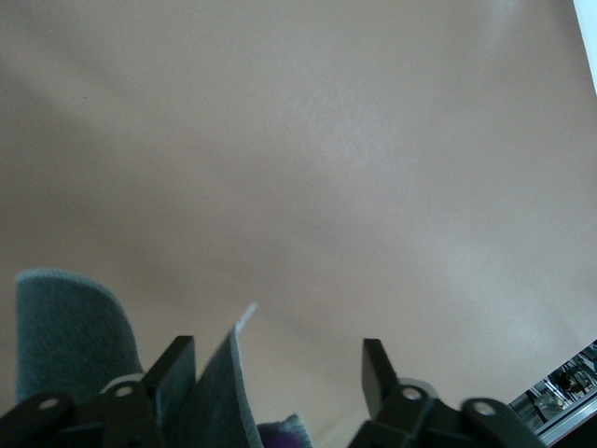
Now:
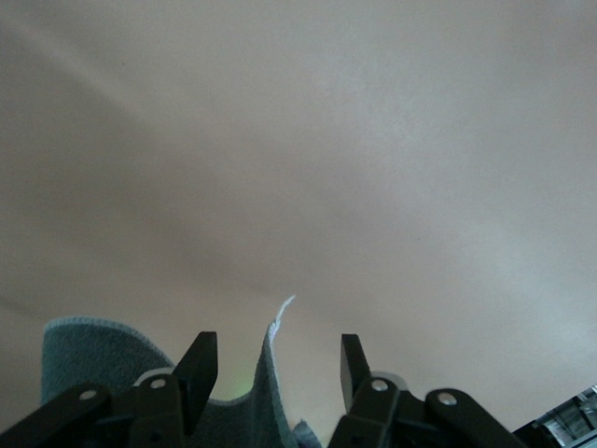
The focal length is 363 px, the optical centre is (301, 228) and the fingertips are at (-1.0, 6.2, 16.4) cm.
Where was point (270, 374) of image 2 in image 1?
[236, 378]
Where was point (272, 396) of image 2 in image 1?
[237, 395]
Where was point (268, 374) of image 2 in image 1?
[233, 377]
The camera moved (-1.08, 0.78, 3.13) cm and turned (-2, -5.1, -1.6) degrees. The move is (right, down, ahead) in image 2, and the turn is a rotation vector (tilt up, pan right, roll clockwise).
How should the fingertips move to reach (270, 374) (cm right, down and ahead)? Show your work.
Same point in image 1: (236, 378)
Lens distortion: too large to triangulate
Estimated depth ≈ 14.9 cm
Right of the camera = (x - centre x) * depth / focal length = (270 - 301) * 14.9 / 363 = -1.3 cm
Down from the camera = (y - centre y) * depth / focal length = (374 - 228) * 14.9 / 363 = 6.0 cm
Offset = (right, down, depth) - fingertips = (-1.3, 6.0, 14.9) - (-1.0, 6.2, 16.4) = (-0.3, -0.2, -1.5) cm
Would closing now pinch that exact spot? yes
